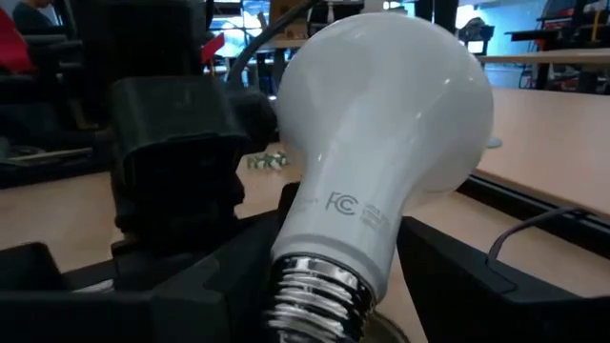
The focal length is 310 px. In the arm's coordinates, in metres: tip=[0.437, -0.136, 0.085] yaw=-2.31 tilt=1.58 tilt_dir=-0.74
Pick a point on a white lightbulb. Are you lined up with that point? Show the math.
White lightbulb: at (382, 124)
Spot straight below the gripper: (338, 224)
Gap right in the image ~ 0.016 m
Gap up in the image ~ 0.004 m
Image right, in the arm's axes = (cos(yaw), sin(yaw)) = (cos(-2.31), sin(-2.31)) = (-0.674, -0.739)
Image up, in the arm's axes = (-sin(yaw), cos(yaw)) = (0.739, -0.674)
Move = gap right * image right + gap up * image up = 0.016 * (-0.674, -0.739) + 0.004 * (0.739, -0.674) = (-0.008, -0.015) m
Goal = tip + move = (0.437, -0.136) + (-0.008, -0.015) = (0.429, -0.151) m
Distance to move = sqrt((-0.008)**2 + (-0.015)**2) = 0.017 m
Lined up (within 0.02 m)? 0.017 < 0.02, so yes
